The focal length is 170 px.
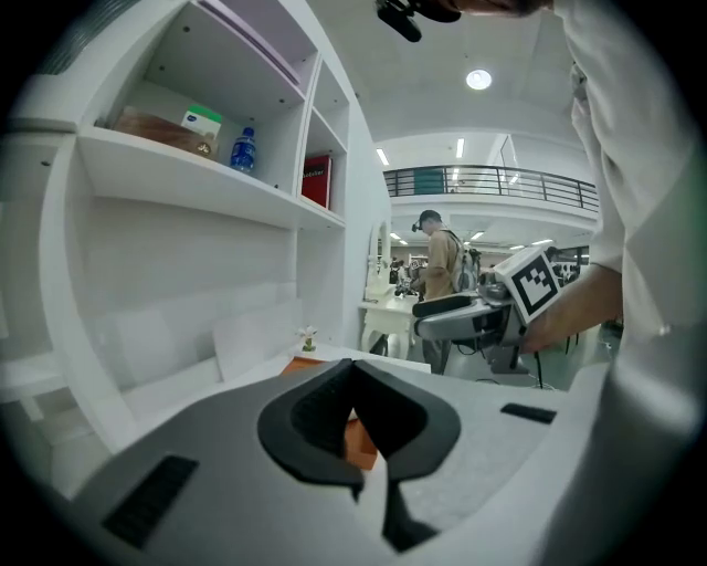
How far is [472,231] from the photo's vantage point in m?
3.901

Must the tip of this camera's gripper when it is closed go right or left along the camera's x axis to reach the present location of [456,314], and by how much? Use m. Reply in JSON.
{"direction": "right", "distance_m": 0.111}

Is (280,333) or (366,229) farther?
(366,229)

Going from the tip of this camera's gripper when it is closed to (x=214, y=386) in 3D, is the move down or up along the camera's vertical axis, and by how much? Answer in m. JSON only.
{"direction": "down", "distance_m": 0.250}

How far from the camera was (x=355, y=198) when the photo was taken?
1166 mm

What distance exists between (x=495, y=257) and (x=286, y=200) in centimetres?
579.3

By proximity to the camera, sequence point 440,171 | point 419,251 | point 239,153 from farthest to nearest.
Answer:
point 419,251 > point 440,171 > point 239,153

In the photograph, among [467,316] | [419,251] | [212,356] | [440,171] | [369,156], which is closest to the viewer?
[467,316]

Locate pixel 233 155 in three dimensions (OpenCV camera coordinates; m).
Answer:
(-0.289, -0.306, 0.293)

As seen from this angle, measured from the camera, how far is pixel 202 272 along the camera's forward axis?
364 millimetres

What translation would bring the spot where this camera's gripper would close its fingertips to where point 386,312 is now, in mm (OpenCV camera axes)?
(268, 207, 1252)

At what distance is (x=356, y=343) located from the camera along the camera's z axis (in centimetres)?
144.3

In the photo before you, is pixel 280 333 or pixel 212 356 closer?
pixel 212 356

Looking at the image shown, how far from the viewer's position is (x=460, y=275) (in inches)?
46.74

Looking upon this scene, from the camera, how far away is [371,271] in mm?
1563

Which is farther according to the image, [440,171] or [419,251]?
[419,251]

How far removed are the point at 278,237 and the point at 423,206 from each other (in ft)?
13.115

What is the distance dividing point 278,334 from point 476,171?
5.261 meters

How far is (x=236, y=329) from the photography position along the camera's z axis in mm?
426

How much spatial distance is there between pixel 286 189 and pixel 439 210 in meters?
4.154

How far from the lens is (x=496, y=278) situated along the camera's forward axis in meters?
0.183

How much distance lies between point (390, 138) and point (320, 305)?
511.5 centimetres

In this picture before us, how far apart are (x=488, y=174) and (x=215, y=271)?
532.8 cm

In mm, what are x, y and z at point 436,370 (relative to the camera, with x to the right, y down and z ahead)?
(748, 803, 1290)

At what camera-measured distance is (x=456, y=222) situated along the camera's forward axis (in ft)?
12.302

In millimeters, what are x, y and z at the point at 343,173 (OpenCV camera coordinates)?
(-38, -408, 561)

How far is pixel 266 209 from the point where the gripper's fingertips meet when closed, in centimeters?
44.9
